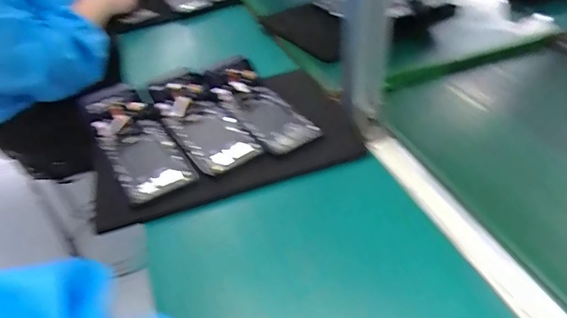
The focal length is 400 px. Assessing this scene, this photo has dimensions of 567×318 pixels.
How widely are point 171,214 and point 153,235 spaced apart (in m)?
0.04

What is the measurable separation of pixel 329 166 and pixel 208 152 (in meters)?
0.16

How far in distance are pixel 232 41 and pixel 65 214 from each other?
690 millimetres

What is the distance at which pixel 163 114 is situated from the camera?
1.939ft

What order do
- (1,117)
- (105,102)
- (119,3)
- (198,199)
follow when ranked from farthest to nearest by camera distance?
(119,3)
(1,117)
(105,102)
(198,199)

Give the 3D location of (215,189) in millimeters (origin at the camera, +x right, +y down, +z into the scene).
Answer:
(-83, 37, 486)

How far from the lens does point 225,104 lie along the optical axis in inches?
23.71

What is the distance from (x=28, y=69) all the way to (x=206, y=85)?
42.5cm

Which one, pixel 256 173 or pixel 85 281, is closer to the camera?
pixel 85 281

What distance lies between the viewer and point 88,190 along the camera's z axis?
3.640 ft

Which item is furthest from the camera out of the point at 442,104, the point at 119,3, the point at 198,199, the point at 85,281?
the point at 442,104

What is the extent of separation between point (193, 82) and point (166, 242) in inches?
9.90

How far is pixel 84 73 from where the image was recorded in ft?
2.75

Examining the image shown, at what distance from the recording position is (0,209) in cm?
109.9

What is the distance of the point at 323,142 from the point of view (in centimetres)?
52.8

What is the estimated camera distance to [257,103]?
59.8 centimetres

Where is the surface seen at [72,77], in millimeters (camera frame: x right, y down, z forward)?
(-431, -167, 819)

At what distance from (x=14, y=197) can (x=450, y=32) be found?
115.0cm

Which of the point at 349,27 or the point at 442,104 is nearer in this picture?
the point at 349,27

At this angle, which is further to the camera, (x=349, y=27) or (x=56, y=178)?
(x=56, y=178)

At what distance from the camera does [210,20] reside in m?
0.98

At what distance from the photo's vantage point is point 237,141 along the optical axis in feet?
1.72

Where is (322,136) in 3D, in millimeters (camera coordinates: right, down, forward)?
(51, -29, 531)
